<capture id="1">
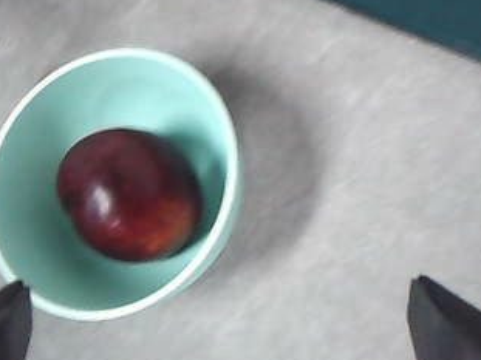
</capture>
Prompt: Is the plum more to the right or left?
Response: left

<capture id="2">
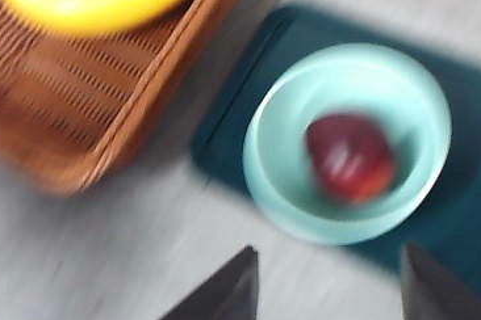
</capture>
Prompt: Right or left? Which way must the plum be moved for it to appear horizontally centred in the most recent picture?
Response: left

